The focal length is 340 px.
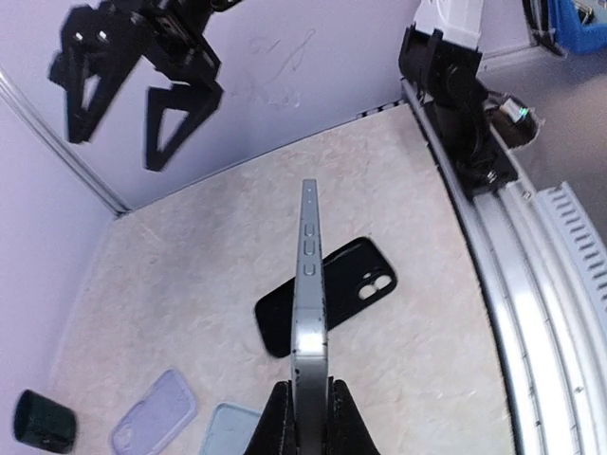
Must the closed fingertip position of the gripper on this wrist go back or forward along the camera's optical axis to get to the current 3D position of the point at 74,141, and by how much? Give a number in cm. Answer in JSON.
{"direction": "forward", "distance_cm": 6.4}

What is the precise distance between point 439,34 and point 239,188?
389 mm

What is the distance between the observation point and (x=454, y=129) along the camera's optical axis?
0.363 meters

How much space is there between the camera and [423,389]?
243 millimetres

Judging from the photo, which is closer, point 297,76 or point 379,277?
point 379,277

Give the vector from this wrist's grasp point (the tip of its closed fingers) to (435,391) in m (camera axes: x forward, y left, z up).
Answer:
(0.142, -0.105, -0.083)

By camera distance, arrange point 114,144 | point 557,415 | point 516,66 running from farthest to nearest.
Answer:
1. point 114,144
2. point 516,66
3. point 557,415

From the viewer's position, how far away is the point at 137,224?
0.655 m

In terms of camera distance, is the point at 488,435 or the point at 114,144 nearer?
the point at 488,435

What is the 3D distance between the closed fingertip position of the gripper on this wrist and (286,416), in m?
0.022

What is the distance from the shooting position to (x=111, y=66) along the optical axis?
0.149m

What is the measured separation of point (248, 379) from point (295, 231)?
191 millimetres

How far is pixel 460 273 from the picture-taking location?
0.292 meters

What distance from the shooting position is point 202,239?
0.508 metres

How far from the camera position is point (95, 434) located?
0.348 metres

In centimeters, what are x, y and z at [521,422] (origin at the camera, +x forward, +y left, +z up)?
(18.6, -16.4, -14.7)

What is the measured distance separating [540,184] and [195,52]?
354 millimetres

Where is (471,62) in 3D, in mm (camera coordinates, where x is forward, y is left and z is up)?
(284, -171, 170)

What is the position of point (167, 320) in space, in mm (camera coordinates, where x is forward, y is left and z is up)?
(428, 191, -129)

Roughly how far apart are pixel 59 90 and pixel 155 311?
522 millimetres

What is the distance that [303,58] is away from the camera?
0.527 m

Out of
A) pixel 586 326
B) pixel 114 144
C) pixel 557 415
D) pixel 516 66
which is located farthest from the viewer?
pixel 114 144

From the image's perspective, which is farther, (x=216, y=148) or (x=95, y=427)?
(x=216, y=148)

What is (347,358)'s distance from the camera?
291 millimetres

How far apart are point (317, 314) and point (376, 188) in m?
0.350

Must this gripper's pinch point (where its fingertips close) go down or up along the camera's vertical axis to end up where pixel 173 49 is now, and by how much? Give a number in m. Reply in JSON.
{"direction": "up", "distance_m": 0.174}

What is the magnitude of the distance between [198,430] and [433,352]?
253mm
